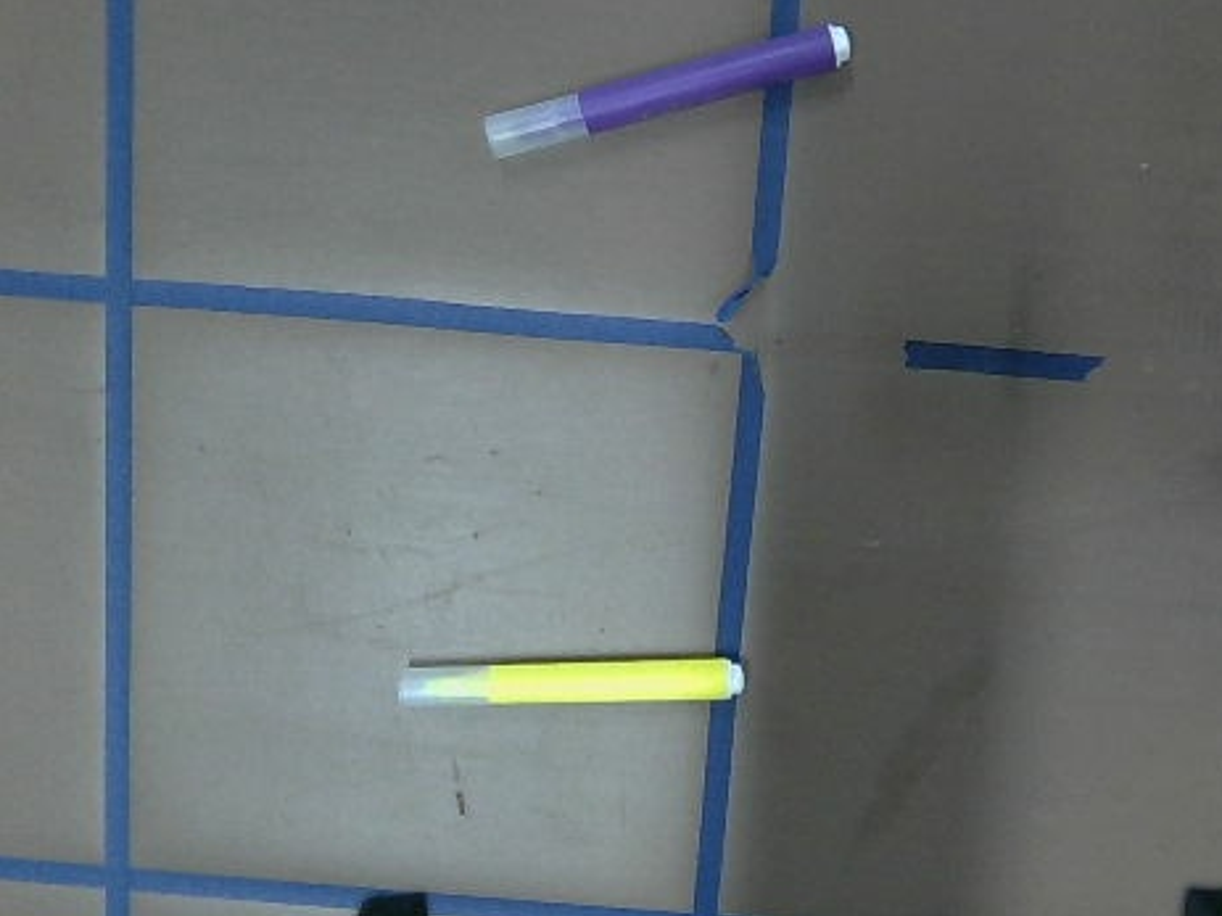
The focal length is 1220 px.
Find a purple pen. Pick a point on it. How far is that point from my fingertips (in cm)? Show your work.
Where the fingertips would meet: at (811, 902), depth ≈ 16.0 cm
Purple pen: at (666, 91), depth ≈ 43.9 cm
Ahead = object depth − fingertip depth = 43.9 − 16.0 = 27.9 cm
Right of the fingertips ≈ -3.2 cm
Down from the fingertips ≈ -19.0 cm
Distance = √(ahead² + right² + down²) = √(27.9² + (-3.2)² + (-19.0)²) = 33.9 cm
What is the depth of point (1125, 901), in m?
0.497
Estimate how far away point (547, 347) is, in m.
0.462
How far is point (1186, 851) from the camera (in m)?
0.493
